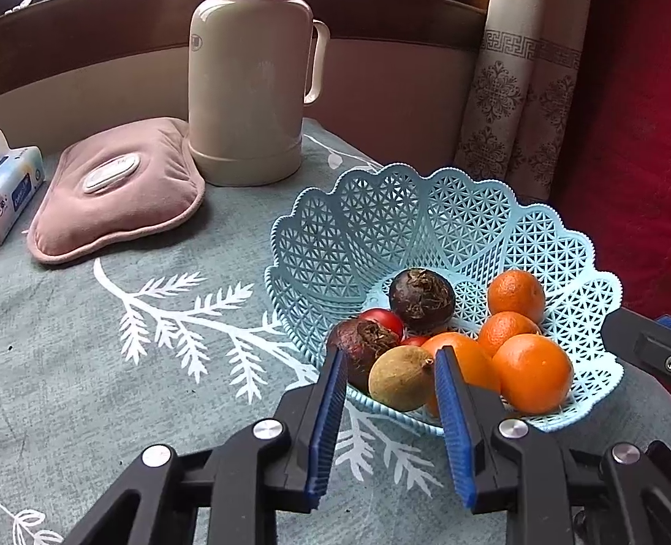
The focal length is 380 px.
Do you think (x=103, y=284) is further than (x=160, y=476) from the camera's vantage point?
Yes

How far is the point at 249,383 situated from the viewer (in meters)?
0.196

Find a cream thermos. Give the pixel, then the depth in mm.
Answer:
(250, 66), 296 mm

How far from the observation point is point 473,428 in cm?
7.9

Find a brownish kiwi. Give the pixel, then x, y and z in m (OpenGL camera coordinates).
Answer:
[402, 378], at (0.025, -0.040, -0.138)

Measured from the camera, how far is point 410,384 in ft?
0.449

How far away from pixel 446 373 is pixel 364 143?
0.714 meters

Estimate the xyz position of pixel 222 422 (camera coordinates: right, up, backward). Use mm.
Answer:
(-59, -75, -175)

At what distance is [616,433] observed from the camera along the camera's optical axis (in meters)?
0.161

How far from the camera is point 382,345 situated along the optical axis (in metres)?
0.169

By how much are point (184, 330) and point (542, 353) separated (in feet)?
0.649

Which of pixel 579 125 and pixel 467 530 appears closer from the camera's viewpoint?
pixel 467 530

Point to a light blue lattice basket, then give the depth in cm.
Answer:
(443, 225), 28.6 cm

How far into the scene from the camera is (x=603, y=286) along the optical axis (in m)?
0.200

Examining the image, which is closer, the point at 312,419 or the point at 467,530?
the point at 312,419

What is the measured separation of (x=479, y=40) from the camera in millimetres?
728

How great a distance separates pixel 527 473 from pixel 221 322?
7.78 inches

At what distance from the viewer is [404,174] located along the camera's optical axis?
27.9 cm

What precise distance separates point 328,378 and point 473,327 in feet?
0.517

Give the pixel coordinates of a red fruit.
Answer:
(382, 320)

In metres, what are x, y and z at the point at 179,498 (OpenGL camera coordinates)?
(-0.037, -0.050, -0.069)
